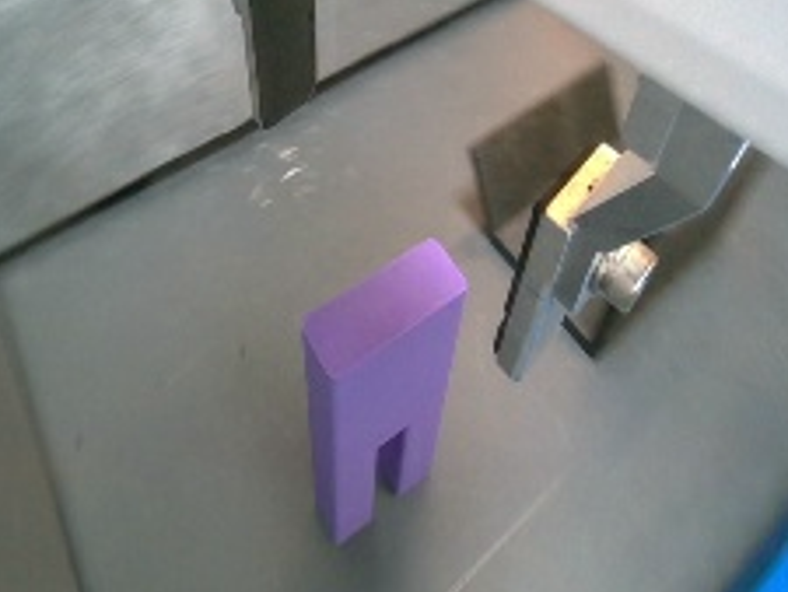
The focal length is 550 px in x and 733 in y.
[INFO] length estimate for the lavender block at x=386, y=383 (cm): 10.3
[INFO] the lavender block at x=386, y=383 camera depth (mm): 182
